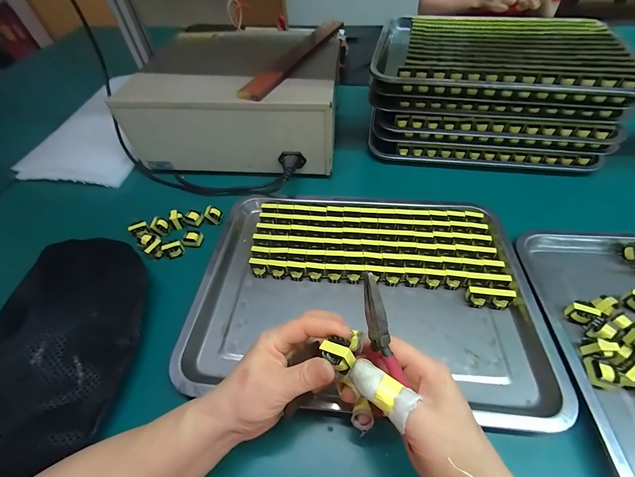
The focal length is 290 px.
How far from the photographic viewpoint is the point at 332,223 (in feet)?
1.381

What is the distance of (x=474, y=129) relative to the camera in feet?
1.594

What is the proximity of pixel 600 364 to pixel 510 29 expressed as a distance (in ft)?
1.798

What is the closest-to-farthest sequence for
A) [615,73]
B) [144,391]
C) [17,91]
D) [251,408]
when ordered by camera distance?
[251,408] < [144,391] < [615,73] < [17,91]

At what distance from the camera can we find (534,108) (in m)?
0.454

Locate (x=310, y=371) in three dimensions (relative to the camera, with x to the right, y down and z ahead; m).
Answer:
(-0.005, 0.097, 0.212)

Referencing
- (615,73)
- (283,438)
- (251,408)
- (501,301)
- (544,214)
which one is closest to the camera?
(251,408)

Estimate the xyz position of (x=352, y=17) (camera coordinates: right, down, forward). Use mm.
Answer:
(243, -1522, 2005)

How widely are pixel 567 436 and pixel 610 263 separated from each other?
0.260 m

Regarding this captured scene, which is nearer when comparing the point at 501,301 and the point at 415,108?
the point at 501,301

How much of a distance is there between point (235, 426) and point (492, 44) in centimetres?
63.6

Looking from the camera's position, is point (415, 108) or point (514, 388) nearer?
point (514, 388)

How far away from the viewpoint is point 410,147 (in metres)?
0.529

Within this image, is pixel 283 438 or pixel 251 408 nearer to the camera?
pixel 251 408

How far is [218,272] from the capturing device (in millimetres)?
379

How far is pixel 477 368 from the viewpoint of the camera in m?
0.304

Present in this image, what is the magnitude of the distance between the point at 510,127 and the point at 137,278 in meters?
0.591

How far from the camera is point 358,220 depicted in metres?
0.420

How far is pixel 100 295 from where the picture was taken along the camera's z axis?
32.0 centimetres

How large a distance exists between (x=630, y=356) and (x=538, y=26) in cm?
55.7

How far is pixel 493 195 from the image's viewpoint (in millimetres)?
611

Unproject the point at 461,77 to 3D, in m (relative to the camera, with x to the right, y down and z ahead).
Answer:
(0.216, -0.241, 0.434)

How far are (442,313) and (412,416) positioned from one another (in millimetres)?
194
